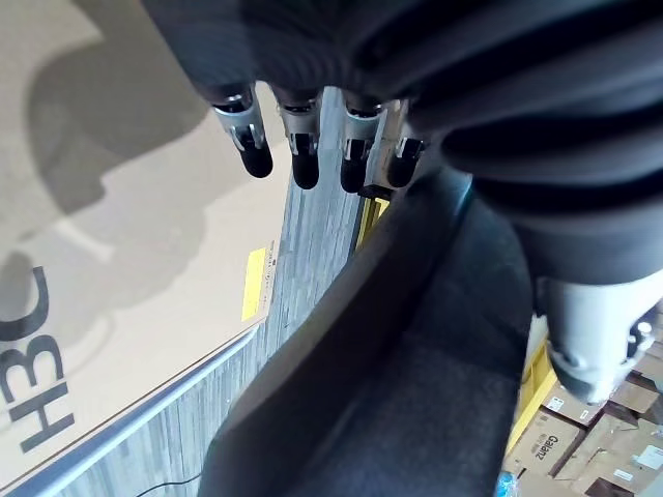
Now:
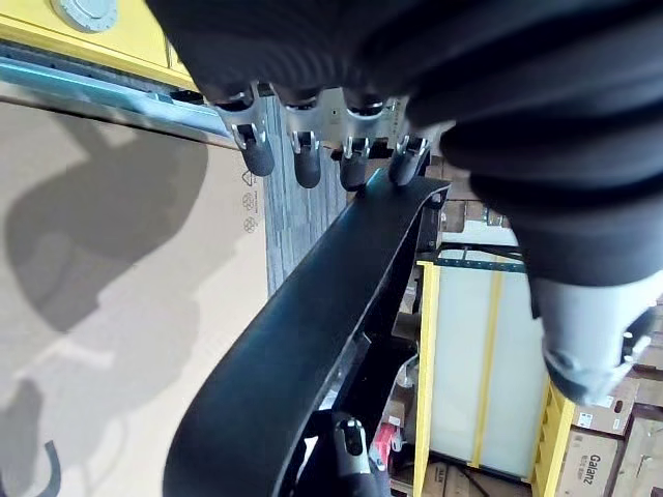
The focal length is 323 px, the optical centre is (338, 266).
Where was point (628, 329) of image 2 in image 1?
on the gripper
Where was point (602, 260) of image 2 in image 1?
on the gripper
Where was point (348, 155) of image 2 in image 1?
on the gripper
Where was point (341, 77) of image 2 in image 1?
on the gripper
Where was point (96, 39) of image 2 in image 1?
out of view
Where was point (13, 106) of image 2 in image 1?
out of view
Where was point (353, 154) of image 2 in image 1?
on the gripper
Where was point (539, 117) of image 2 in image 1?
on the gripper
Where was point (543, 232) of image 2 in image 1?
on the gripper
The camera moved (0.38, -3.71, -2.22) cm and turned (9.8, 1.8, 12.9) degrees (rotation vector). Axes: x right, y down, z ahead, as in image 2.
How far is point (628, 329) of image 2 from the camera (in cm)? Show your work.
In image 1: it moves with the camera, so can't triangulate
Depth by eye ≈ 7.8 cm
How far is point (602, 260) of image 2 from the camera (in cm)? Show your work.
In image 1: it moves with the camera, so can't triangulate
Depth by eye ≈ 6.4 cm
